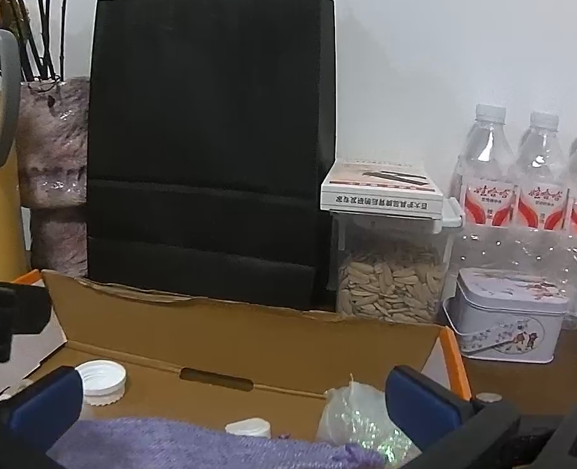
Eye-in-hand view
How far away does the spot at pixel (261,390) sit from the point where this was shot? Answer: 13.7 inches or so.
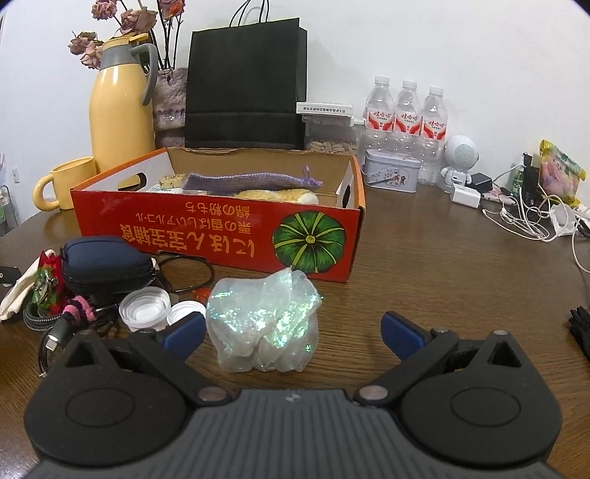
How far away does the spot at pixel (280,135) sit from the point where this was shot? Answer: 20.4 inches or so.
